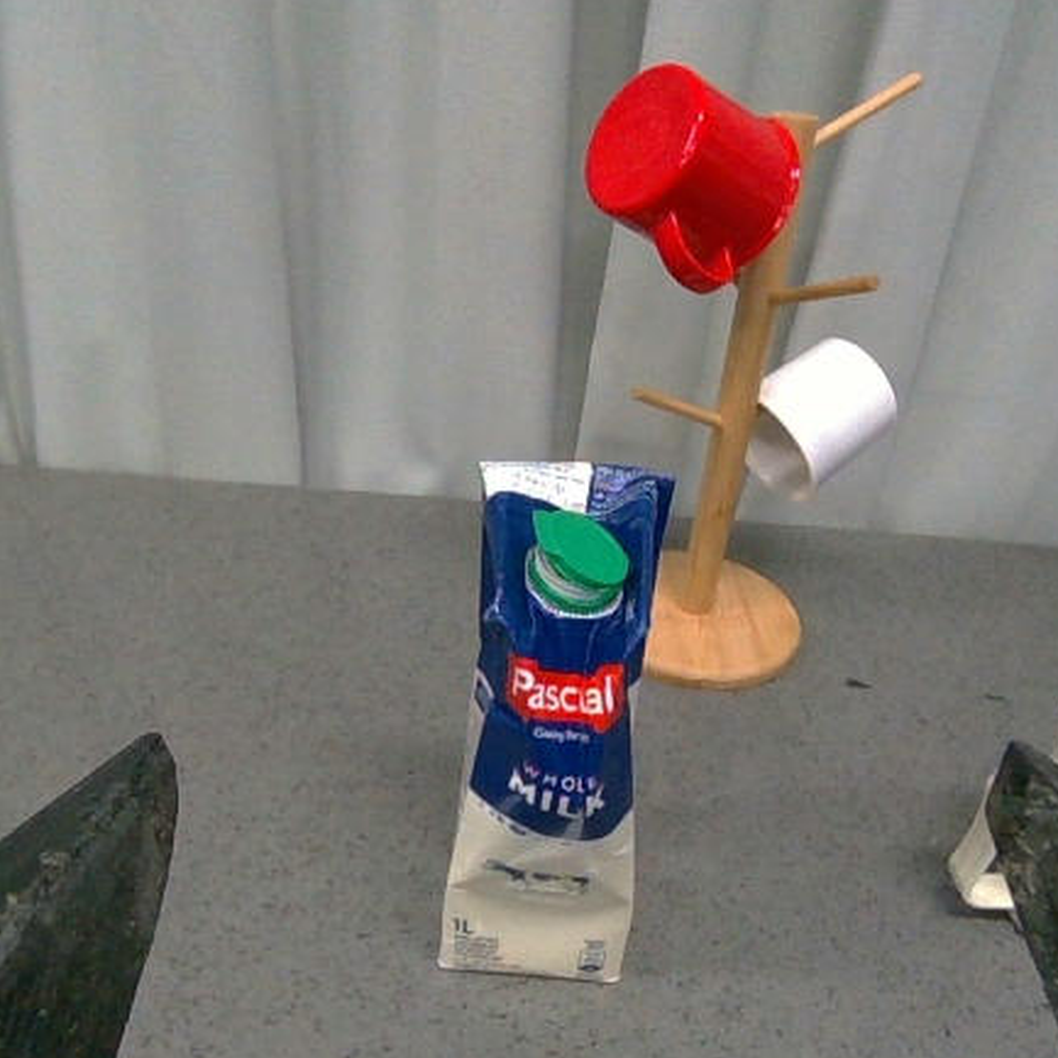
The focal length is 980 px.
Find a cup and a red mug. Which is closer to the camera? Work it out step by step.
Cup: at (824, 406), depth ~ 51.9 cm
Red mug: at (700, 174), depth ~ 40.1 cm
Compare the depths: 40.1 < 51.9
Answer: red mug
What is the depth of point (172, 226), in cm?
63.2
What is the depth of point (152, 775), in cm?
9.3
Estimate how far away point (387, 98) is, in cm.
58.5
